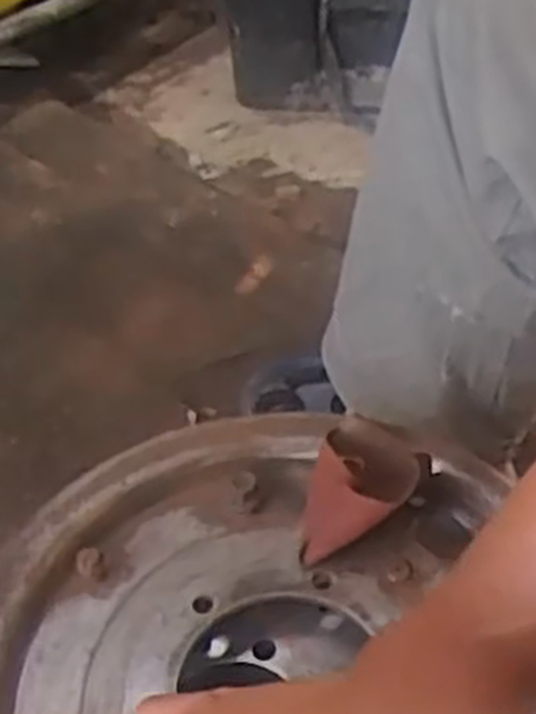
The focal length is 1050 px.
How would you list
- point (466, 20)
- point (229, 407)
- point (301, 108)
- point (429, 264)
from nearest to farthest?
1. point (466, 20)
2. point (429, 264)
3. point (229, 407)
4. point (301, 108)

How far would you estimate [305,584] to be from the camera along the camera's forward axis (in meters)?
0.487

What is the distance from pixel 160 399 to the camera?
37.16 inches

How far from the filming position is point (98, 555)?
48.2 cm

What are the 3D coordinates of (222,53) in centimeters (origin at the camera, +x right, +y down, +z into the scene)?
(-5.5, -37.2, 132.1)

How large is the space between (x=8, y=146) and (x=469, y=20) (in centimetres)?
84.7

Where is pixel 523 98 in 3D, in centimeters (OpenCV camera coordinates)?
(10.7, -10.8, 44.4)

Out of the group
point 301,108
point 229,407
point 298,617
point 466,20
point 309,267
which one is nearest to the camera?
point 466,20

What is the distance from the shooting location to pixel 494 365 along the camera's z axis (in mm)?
613

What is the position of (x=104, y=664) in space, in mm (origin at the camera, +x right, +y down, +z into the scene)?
(-73, 139, 464)

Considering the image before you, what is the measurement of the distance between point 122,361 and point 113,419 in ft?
0.189

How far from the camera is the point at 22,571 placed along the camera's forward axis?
485mm

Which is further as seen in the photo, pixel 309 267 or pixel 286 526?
pixel 309 267

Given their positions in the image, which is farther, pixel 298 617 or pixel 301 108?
pixel 301 108

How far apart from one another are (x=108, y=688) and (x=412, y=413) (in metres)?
0.295

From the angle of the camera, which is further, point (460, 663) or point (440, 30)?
point (440, 30)

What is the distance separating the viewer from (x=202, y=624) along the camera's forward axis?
475 millimetres

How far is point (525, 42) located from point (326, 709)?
27.5cm

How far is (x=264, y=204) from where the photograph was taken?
1133 millimetres

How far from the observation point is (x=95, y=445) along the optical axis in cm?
92.1

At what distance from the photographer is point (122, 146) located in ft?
4.006

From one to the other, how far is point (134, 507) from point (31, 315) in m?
0.540

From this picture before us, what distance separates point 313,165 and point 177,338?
30.8 centimetres
